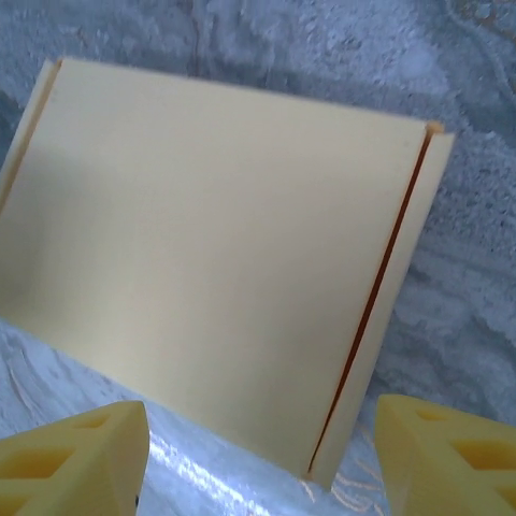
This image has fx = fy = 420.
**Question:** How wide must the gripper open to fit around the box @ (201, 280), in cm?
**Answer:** About 10.1 cm.

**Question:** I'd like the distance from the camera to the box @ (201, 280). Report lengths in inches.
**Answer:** I'd estimate 5.0 in.

